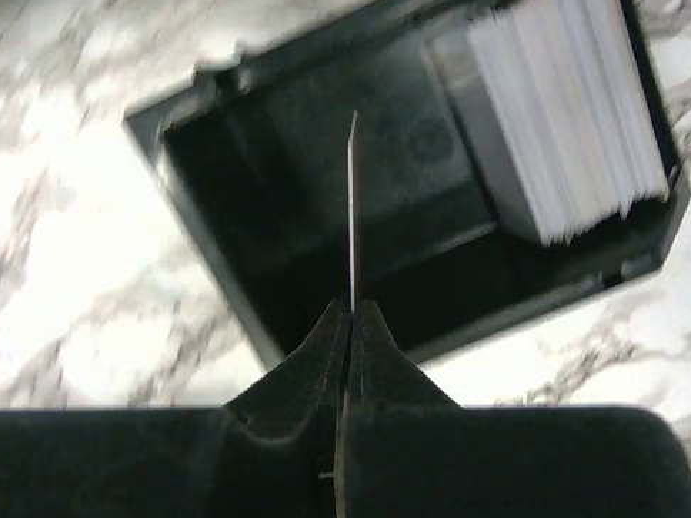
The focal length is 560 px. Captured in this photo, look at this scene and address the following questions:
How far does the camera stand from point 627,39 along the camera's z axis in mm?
183

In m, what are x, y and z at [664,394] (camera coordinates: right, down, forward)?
(0.171, 0.073, 0.290)

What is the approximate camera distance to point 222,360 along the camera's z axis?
0.945 ft

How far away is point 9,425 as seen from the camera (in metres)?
0.035

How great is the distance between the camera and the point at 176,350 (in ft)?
0.941

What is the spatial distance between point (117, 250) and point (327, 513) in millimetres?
235

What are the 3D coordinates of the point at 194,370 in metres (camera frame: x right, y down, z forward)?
(-0.076, 0.056, 0.290)

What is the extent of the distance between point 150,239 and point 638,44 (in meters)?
0.220

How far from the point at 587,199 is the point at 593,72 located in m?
0.045

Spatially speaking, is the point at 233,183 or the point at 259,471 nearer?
the point at 259,471

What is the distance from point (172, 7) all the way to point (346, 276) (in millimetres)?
139

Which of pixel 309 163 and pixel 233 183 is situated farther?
pixel 309 163

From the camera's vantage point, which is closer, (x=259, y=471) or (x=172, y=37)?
(x=259, y=471)

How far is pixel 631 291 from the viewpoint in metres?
0.271

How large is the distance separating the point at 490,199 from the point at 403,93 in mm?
60

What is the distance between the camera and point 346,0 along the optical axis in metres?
0.231

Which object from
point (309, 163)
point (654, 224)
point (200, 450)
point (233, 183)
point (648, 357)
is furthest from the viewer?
point (648, 357)

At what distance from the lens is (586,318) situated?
276mm

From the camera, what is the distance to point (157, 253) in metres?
0.270

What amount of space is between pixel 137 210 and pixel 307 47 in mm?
136

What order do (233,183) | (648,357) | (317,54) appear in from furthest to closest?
(648,357), (233,183), (317,54)

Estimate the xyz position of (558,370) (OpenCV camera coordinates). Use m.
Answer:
(0.111, 0.058, 0.286)

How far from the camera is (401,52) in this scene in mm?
234
